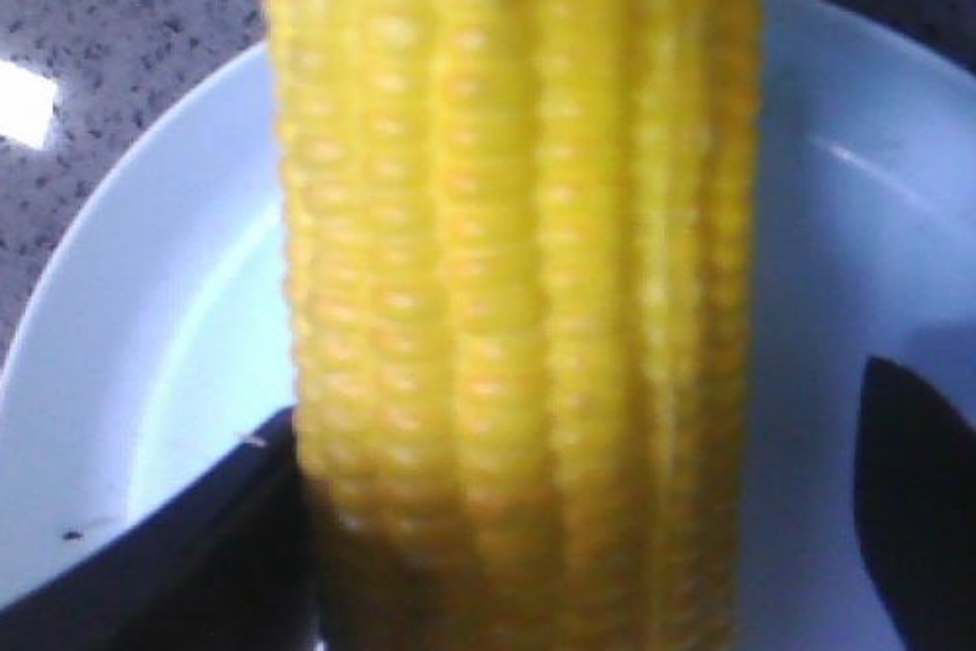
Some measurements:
What depth does the camera see the plate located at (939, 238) at? A rough figure will do.
About 5 inches from the camera.
Operator here: in the gripper camera, should I jog up or down to aim at the plate?
Move the hand up.
Say whether the plate is left of the gripper. Reply YES or NO.
NO
